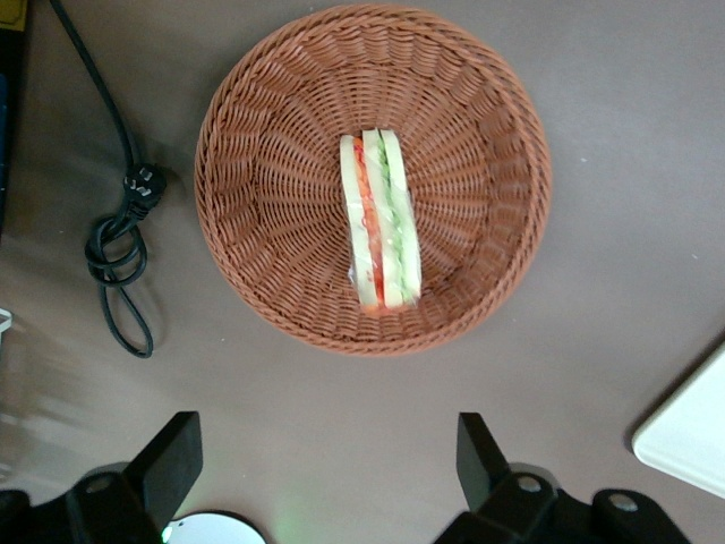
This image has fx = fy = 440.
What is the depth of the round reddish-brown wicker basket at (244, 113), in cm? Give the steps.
Physical span: about 28.7 cm
Opposite edges: (195, 179), (549, 179)
Span in the image = 549 - 195 = 354 px
Distance from the camera = focal length * physical span / span in the image = 440 * 28.7 / 354 = 35.7 cm
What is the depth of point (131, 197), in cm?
40.1
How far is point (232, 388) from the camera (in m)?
0.525
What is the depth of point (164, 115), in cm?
39.8
